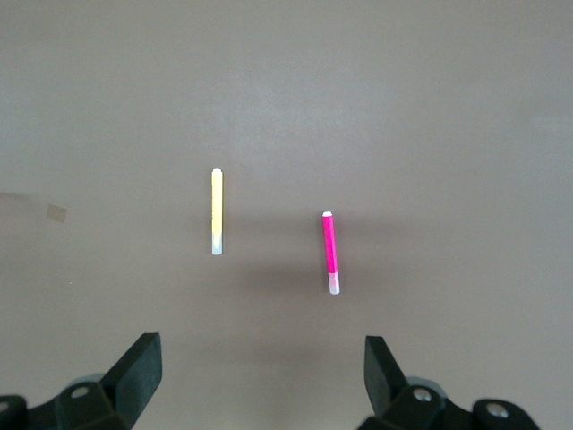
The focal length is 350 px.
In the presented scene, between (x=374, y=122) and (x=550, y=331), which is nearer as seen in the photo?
(x=374, y=122)

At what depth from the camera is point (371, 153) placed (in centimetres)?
52.8

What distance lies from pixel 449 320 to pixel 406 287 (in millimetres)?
94

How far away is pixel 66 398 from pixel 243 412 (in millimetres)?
570

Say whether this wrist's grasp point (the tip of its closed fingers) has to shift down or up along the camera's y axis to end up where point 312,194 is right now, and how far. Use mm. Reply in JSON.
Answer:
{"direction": "up", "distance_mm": 93}

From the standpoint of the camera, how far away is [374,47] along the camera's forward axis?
504 mm

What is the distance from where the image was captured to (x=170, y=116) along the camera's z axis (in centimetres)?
52.1

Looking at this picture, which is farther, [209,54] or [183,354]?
[183,354]

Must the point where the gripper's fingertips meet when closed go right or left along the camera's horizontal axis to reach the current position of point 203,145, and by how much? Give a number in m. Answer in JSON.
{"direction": "left", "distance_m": 0.119}

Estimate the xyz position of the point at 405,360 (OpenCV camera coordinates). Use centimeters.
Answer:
(19.6, 24.2, 57.9)

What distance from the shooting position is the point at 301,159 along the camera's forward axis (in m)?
0.53

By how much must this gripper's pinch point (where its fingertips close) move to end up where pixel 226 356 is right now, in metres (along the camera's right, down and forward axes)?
(-0.094, 0.176, 0.416)

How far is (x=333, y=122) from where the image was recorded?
1.710ft

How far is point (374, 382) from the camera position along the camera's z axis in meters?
0.13

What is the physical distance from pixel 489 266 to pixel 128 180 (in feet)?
1.93

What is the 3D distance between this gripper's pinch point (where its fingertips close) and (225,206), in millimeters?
395

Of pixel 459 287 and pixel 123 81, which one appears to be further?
pixel 459 287

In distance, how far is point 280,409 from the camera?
1.949 feet

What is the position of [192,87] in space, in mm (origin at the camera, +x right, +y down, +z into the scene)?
(-144, -192, 514)

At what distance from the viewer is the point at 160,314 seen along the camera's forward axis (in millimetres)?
569

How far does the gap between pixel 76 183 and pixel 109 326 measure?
0.787 ft

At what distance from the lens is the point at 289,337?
0.57 metres

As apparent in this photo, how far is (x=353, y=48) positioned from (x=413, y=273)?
1.174 feet

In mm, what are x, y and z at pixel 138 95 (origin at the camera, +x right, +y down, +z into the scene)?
(-226, -181, 516)

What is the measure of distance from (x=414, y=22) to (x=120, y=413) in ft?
1.87
